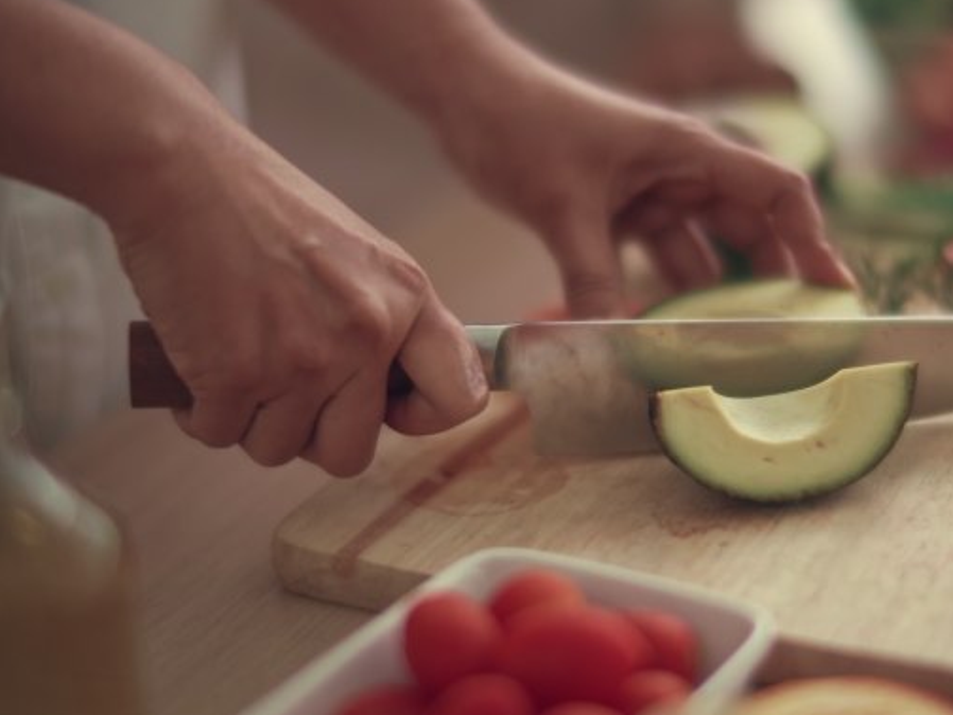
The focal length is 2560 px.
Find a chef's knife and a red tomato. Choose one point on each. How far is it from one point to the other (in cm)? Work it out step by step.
Chef's knife: at (719, 354), depth ≈ 86.7 cm
Red tomato: at (571, 653), depth ≈ 67.1 cm
Difference across the image ≈ 9.1 cm
Depth difference = 86.7 − 67.1 = 19.6 cm
Distance = √(difference across the image² + depth difference²) = √(9.1² + 19.6²) = 21.6 cm
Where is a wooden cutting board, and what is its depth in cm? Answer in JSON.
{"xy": [834, 566], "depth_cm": 79.3}
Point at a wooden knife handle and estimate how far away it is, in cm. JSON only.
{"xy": [174, 388], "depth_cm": 80.4}
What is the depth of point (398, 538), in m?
0.83
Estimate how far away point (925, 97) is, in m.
1.28
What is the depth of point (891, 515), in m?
0.82
